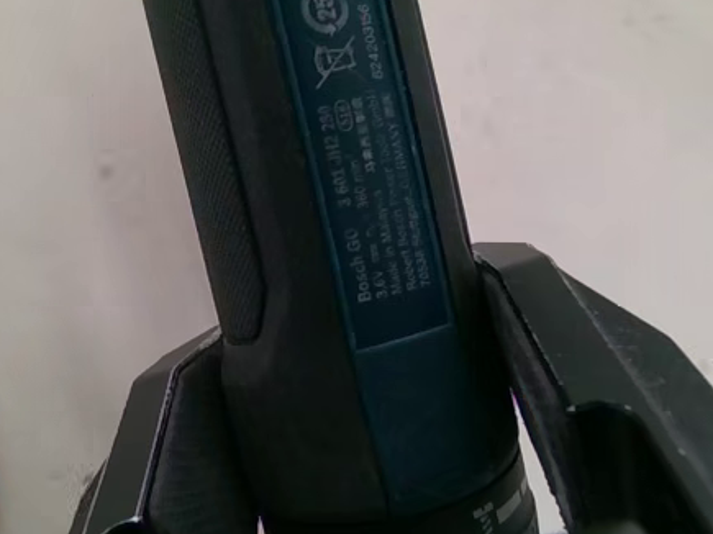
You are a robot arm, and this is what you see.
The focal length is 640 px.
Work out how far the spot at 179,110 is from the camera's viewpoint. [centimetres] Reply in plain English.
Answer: The spot at 179,110 sits 7.1 cm from the camera.
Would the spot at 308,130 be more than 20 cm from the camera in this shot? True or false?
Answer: False.
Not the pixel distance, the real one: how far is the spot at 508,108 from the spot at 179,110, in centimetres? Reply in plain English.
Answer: The estimated distance from the spot at 179,110 to the spot at 508,108 is 9.2 cm.
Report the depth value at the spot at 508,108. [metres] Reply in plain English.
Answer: The estimated depth of the spot at 508,108 from the camera is 0.144 m.
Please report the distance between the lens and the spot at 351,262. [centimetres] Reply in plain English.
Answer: Relative to the camera, the spot at 351,262 sits at a depth of 6.9 cm.
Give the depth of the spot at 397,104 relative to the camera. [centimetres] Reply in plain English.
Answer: Relative to the camera, the spot at 397,104 sits at a depth of 7.0 cm.
